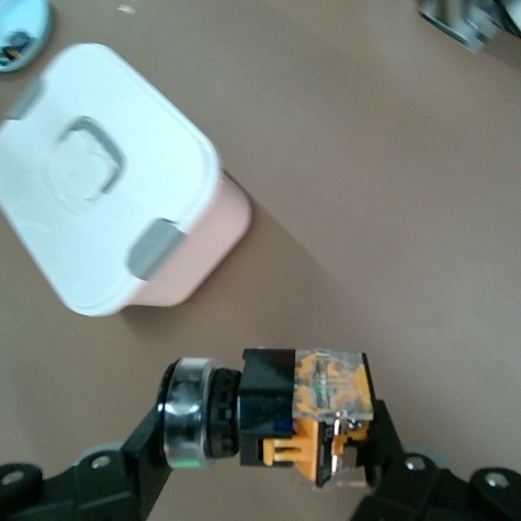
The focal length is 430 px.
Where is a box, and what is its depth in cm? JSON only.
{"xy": [103, 219], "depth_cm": 46.7}
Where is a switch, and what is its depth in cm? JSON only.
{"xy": [302, 421], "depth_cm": 12.3}
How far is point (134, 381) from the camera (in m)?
0.589
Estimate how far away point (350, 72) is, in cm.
58.1
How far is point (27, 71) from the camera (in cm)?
82.7
